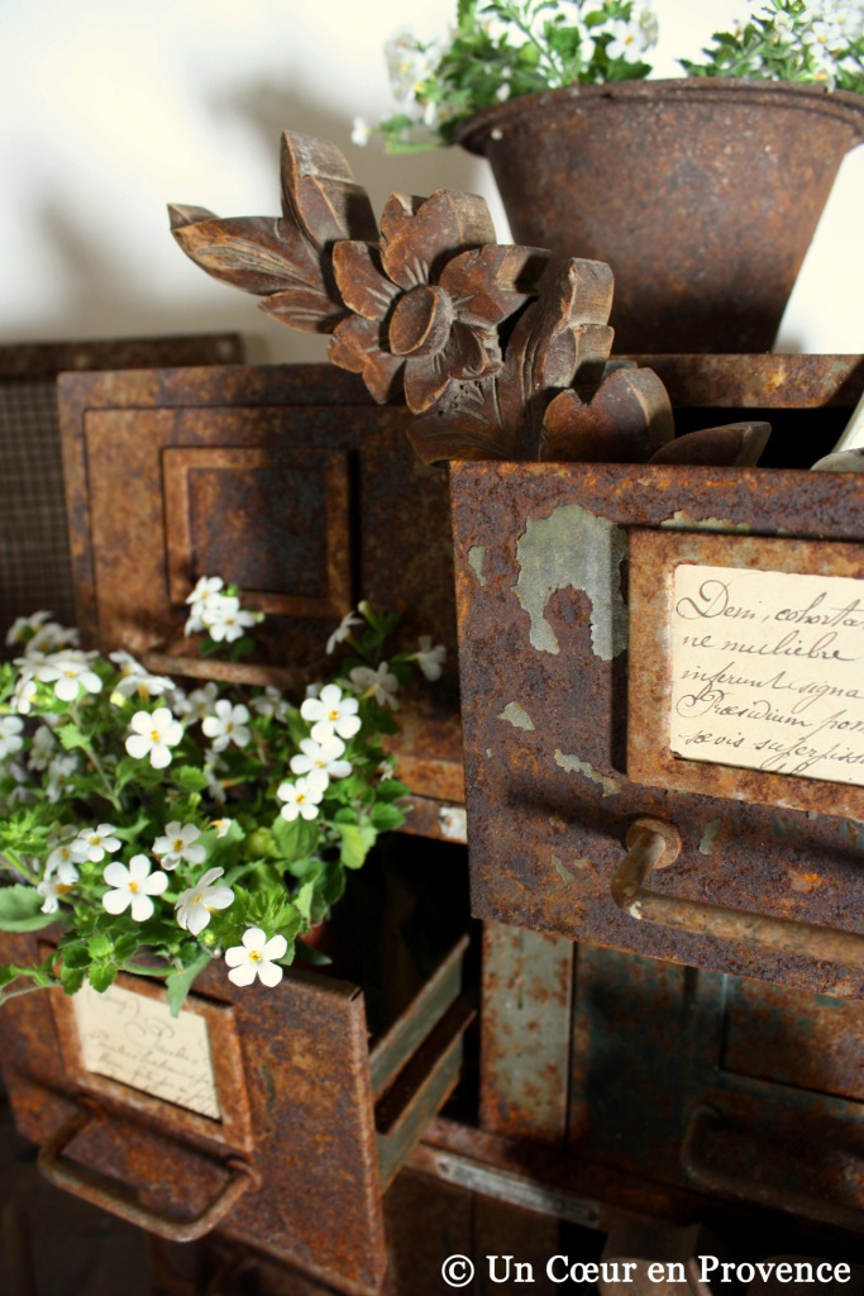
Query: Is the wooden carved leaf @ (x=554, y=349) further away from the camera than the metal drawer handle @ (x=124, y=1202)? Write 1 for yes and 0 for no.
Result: 0
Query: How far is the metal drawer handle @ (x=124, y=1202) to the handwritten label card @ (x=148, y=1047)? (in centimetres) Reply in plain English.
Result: Taking depth into account, the metal drawer handle @ (x=124, y=1202) and the handwritten label card @ (x=148, y=1047) are 6.3 centimetres apart.
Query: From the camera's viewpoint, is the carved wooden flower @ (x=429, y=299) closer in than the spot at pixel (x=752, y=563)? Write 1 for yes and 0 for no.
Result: 0
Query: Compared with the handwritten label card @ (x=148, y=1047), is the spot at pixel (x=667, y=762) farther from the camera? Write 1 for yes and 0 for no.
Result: 0
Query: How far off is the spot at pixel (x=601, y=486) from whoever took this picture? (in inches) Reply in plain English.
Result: The range from the camera to the spot at pixel (x=601, y=486) is 13.5 inches.
